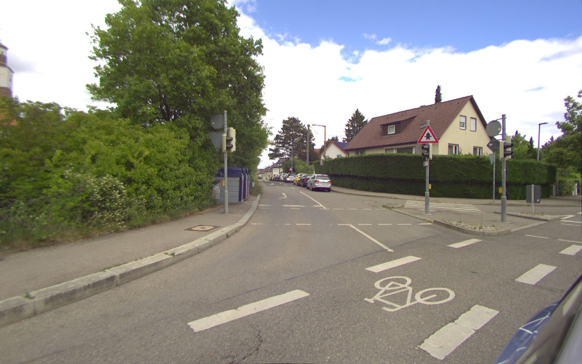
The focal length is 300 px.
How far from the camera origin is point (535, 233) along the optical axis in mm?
8467

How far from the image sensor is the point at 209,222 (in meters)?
8.90

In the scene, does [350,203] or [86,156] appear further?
[350,203]

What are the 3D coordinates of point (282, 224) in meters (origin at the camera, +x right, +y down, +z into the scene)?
(-0.14, 1.38, 9.27)

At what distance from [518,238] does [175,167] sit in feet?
32.1

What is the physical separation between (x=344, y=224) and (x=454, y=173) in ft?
51.2

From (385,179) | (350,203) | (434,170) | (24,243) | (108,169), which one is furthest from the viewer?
(385,179)

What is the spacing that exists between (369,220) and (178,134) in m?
7.15

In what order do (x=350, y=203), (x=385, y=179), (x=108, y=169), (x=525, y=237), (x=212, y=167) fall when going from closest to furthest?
(x=108, y=169), (x=525, y=237), (x=212, y=167), (x=350, y=203), (x=385, y=179)

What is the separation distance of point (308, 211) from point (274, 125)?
9.05 m

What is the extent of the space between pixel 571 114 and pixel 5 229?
36286 millimetres

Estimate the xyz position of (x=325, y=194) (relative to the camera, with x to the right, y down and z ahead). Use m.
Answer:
(2.71, 1.10, 21.46)

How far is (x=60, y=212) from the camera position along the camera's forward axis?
6125 mm

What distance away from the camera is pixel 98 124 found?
884cm

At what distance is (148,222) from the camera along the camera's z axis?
26.3ft

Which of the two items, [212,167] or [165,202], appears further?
[212,167]

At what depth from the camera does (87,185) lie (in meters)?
6.53

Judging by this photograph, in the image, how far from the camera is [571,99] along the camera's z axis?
82.9ft

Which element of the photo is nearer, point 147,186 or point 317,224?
point 147,186

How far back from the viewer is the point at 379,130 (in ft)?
121

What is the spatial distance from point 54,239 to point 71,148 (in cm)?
368

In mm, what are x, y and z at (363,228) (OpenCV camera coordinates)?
(2265, 1414, 8909)

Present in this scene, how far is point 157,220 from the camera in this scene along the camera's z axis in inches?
329
